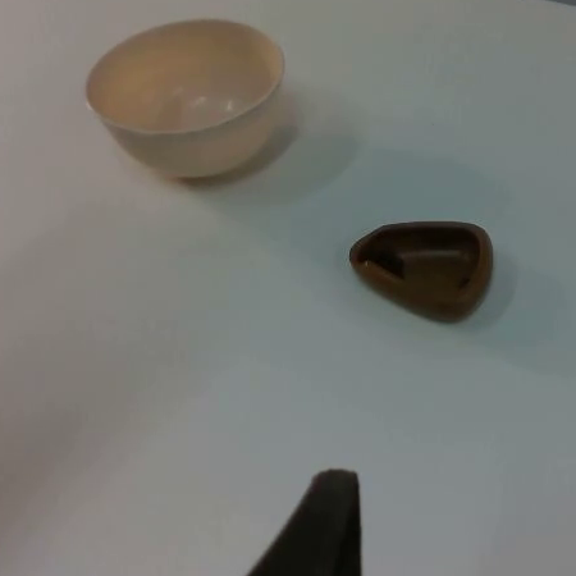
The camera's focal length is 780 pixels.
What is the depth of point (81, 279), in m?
0.539
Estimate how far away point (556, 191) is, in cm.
57.3
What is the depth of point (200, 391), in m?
0.473
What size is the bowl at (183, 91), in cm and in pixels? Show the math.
Real span ≈ 13.6 cm
Opposite edges: (87, 98), (275, 98)
Apparent span = 275 - 87 = 188 px
